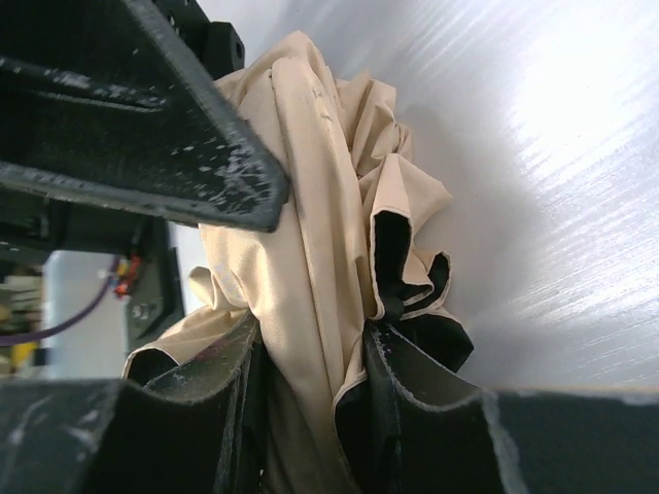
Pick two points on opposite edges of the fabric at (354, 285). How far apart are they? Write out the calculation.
Physical size ~ 8.5 cm
Edge pixels: (201, 236), (450, 316)
Size in the image = sqrt((450 - 201)**2 + (316 - 236)**2) = 262 px
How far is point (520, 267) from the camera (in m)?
0.120
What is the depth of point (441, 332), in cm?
12.9
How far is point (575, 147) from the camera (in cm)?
11.1
